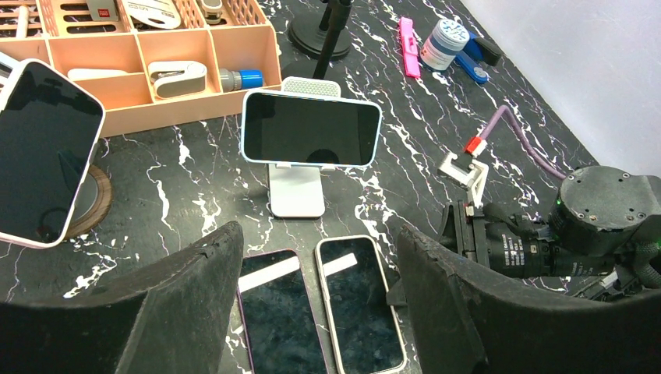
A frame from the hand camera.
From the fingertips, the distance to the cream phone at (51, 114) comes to 11 inches.
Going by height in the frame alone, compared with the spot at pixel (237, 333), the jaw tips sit higher.
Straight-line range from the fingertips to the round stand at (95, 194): 12 inches.
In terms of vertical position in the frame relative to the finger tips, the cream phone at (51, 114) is further up.
